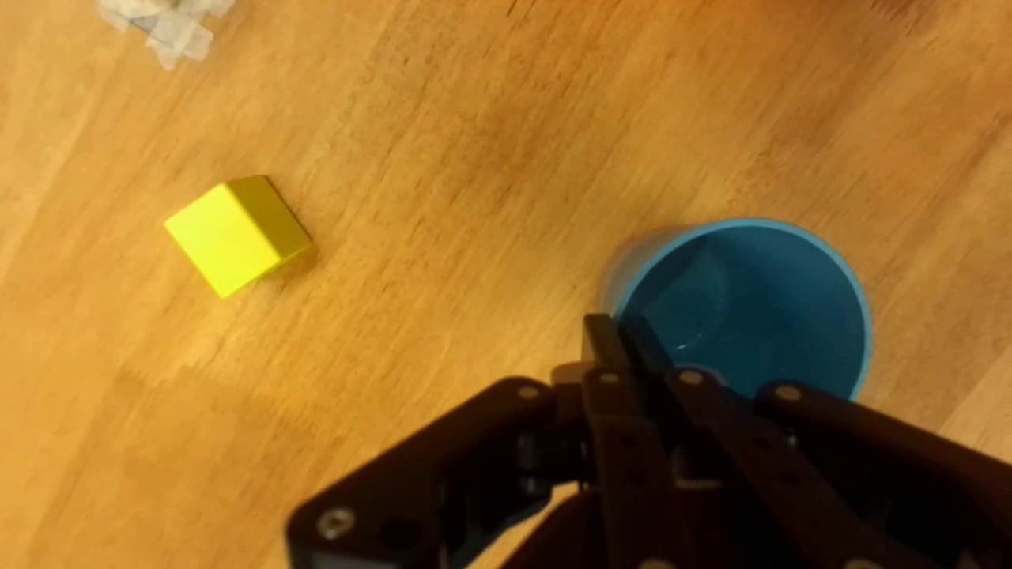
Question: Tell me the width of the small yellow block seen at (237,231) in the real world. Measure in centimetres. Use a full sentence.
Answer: Measured across, the small yellow block seen at (237,231) comes to 4.0 centimetres.

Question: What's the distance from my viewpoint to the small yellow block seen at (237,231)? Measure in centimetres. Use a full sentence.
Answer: From the lens, the small yellow block seen at (237,231) is about 21.1 centimetres away.

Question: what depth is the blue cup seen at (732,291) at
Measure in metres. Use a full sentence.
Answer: The blue cup seen at (732,291) is at a depth of 0.230 metres.

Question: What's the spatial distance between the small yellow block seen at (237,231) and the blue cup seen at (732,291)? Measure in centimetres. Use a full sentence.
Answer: The distance separating the small yellow block seen at (237,231) and the blue cup seen at (732,291) is roughly 19.0 centimetres.

